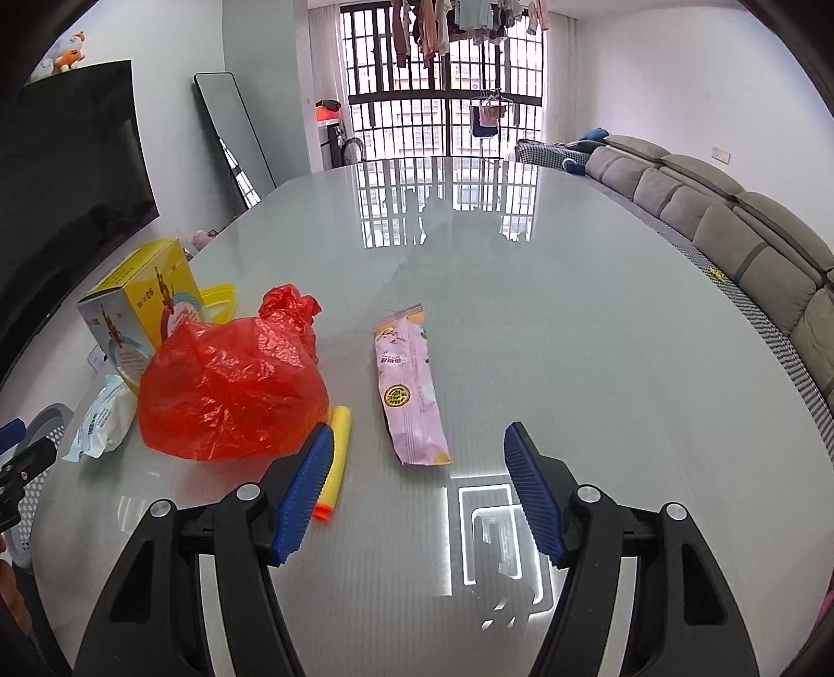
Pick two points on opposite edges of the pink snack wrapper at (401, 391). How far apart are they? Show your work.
True size ≈ 3.2 cm
Edge pixels: (380, 396), (434, 385)
Size in the image = √((434 - 380)² + (396 - 385)²) = 55 px
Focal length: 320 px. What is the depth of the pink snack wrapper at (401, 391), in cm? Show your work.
Distance from the camera = focal length × true size / size in the image = 320 × 3.2 / 55 = 18.6 cm
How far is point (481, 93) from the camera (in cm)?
267.9
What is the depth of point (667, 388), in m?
0.200
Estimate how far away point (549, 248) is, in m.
0.369
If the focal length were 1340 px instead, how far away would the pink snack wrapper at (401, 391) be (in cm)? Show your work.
Distance from the camera = focal length × true size / size in the image = 1340 × 3.2 / 55 = 78.0 cm
